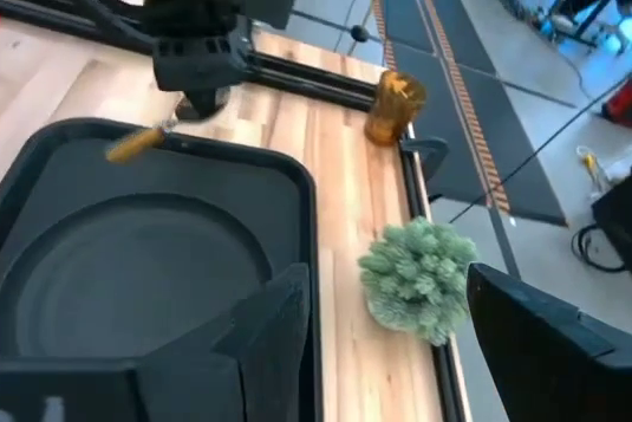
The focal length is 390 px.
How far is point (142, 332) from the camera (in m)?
0.389
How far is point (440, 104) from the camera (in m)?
2.734
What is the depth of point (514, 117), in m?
3.025
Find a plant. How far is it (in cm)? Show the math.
Position in the image: (414, 266)
Edge pixels: (398, 329), (435, 225)
Apparent size = √((435 − 398)² + (329 − 225)²) = 110 px
Physical size ≈ 12.7 cm
Distance = focal length × physical size / apparent size = 390 × 12.7 / 110 = 45.0 cm
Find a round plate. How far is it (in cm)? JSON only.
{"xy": [149, 261], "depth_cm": 43.1}
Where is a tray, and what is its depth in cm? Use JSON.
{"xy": [132, 245], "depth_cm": 43.5}
